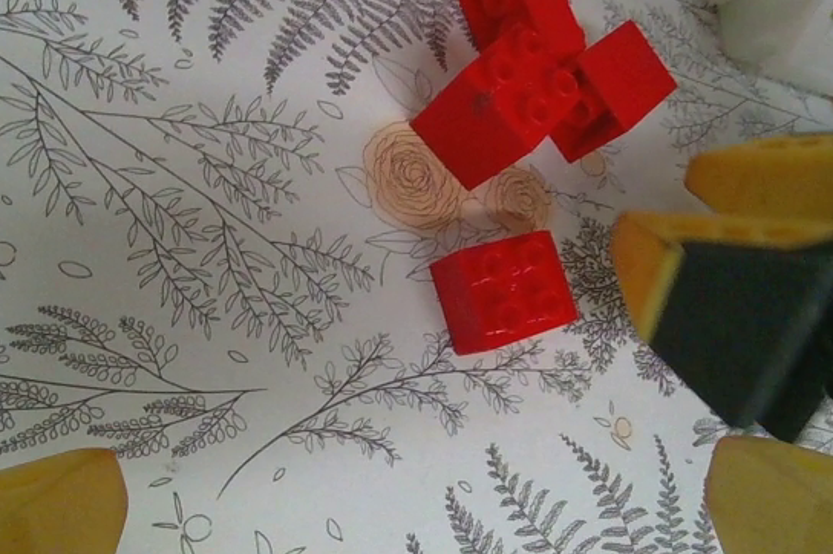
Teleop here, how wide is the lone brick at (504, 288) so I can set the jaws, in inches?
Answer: Around 1.6 inches.
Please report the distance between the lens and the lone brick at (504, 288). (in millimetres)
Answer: Around 182 millimetres.
